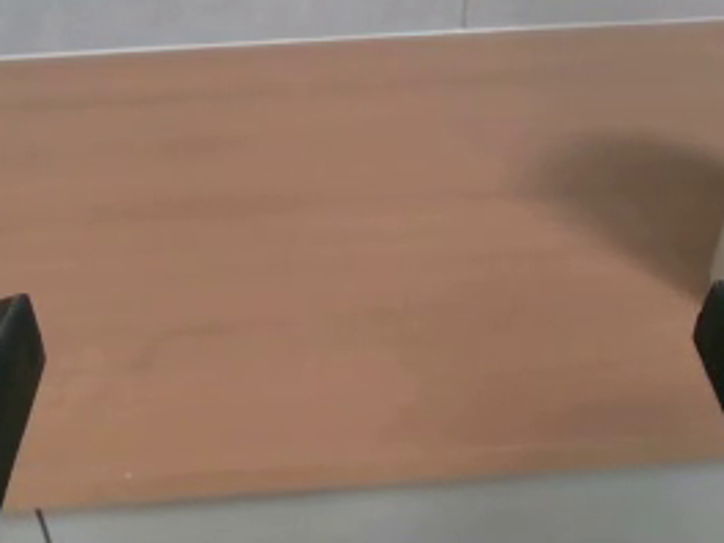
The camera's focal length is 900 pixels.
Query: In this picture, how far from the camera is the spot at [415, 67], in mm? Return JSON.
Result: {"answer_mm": 870}
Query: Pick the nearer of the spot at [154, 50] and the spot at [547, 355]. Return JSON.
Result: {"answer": "spot at [547, 355]"}
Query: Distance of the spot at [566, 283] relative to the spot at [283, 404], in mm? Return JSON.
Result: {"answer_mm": 199}
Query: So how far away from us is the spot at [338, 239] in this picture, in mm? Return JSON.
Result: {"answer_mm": 586}
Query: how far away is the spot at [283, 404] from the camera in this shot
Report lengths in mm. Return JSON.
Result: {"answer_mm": 444}
